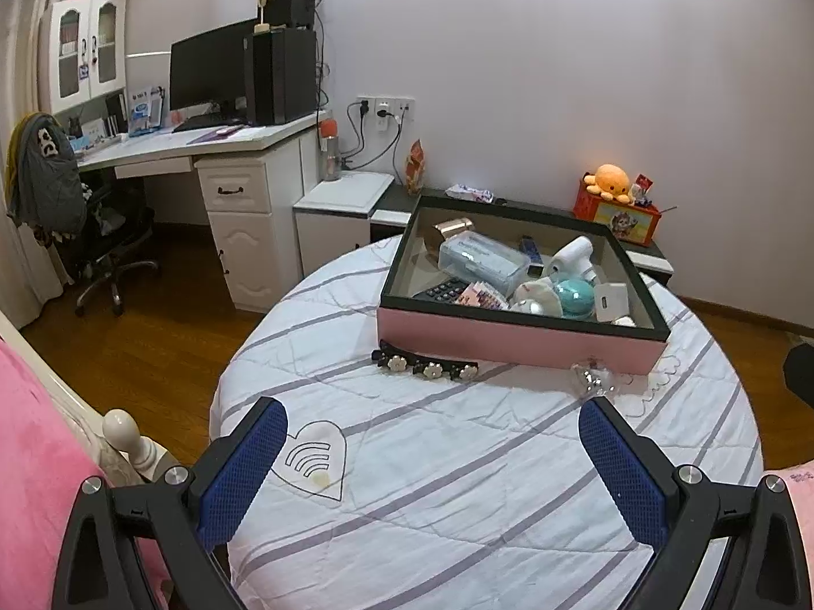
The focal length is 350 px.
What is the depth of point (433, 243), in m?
0.44
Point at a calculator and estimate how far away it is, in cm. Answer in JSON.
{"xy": [446, 291], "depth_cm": 37.2}
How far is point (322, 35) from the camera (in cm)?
112.9
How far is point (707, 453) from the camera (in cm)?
23.2
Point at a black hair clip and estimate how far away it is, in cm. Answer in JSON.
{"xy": [388, 356], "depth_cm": 31.0}
